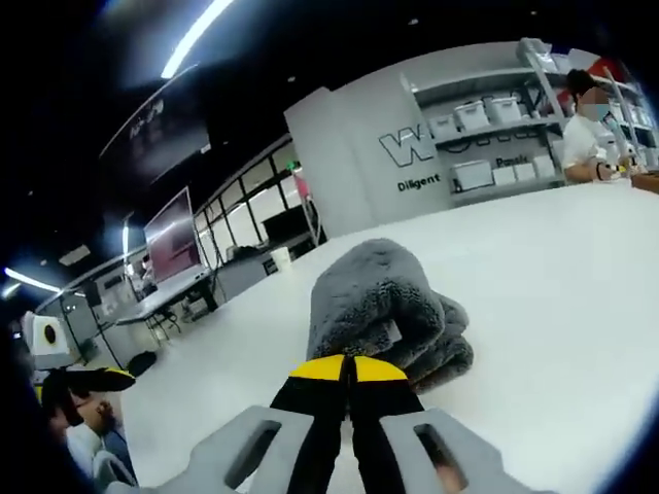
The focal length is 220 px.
(1) I'd like to know which is nearer the camera: the spot at pixel column 448, row 234 or the spot at pixel column 366, row 332.
Solution: the spot at pixel column 366, row 332
(2) Distance of the spot at pixel column 254, row 230 from the lens? Round it.
Solution: 295 cm
(3) What depth does the camera see the spot at pixel column 413, row 414 at? Round it.
Solution: 6 cm
